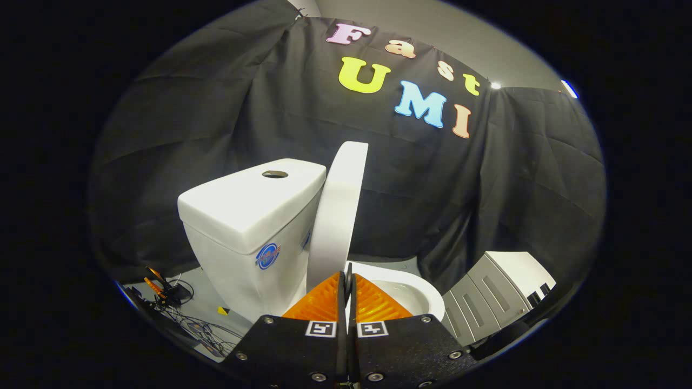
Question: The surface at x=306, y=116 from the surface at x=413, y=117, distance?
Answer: Between the surface at x=306, y=116 and the surface at x=413, y=117, the distance is 70.9 cm.

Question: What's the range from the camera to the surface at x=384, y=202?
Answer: The image puts the surface at x=384, y=202 at a depth of 122.6 cm.

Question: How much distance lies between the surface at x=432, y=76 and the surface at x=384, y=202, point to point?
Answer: Taking depth into account, the surface at x=432, y=76 and the surface at x=384, y=202 are 120.9 cm apart.

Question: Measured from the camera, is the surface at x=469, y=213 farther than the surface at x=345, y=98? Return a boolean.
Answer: True

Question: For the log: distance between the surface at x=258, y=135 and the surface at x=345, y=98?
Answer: Between the surface at x=258, y=135 and the surface at x=345, y=98, the distance is 60.8 cm.

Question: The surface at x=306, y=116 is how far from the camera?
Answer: Seen from the camera, the surface at x=306, y=116 lies at a depth of 93.8 cm.

